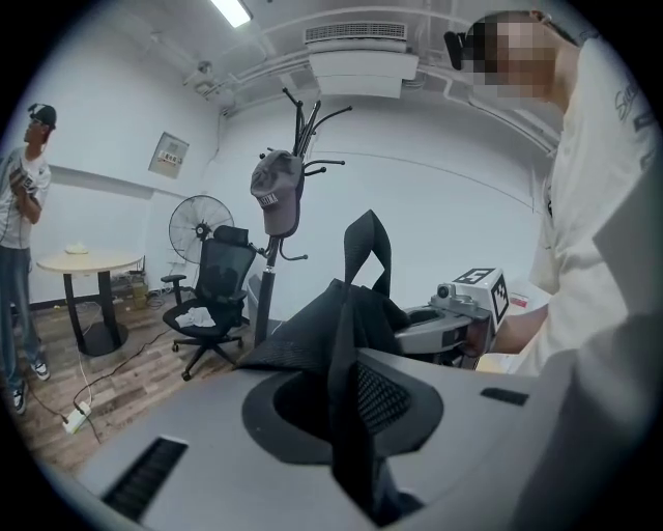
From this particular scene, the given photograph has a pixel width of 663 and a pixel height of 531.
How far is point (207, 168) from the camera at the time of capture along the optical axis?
1.971 meters

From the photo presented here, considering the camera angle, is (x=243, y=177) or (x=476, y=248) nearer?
(x=476, y=248)

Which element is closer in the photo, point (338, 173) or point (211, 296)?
point (211, 296)

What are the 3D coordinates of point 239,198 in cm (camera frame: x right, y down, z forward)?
(-119.8, -88.0, 174.3)

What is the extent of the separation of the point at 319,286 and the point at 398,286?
756 millimetres

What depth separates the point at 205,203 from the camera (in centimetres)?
147.9

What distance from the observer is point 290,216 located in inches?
19.54

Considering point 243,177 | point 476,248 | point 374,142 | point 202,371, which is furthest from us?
point 243,177

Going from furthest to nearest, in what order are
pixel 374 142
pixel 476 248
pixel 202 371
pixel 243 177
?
pixel 243 177
pixel 374 142
pixel 476 248
pixel 202 371

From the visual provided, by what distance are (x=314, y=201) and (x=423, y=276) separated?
50.94 inches

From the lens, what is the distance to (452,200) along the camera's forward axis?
120.8cm

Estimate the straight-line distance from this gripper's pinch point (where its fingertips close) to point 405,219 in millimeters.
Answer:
1477

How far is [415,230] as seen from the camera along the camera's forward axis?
4.319ft

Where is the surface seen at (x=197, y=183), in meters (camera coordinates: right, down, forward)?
(-2.210, -1.370, 1.890)

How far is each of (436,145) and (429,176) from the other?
1.347 feet

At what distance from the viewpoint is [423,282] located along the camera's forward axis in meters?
1.306

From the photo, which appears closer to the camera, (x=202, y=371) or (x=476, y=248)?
(x=202, y=371)

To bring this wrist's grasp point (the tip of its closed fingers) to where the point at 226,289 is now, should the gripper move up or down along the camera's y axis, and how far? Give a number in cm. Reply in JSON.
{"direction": "down", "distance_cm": 15.4}

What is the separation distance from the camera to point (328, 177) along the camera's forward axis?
1514mm

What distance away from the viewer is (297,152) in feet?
1.633

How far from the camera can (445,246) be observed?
4.081ft

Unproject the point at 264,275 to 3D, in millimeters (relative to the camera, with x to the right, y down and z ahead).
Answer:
(-263, 32, 572)

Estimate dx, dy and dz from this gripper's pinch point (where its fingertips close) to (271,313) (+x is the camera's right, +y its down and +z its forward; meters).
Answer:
(-0.716, 0.486, 1.591)

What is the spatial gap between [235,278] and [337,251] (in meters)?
0.989

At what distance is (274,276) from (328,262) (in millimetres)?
961

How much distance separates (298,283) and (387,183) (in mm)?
1351

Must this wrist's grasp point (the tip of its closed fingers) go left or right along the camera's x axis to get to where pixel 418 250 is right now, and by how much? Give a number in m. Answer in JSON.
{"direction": "right", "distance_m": 0.760}
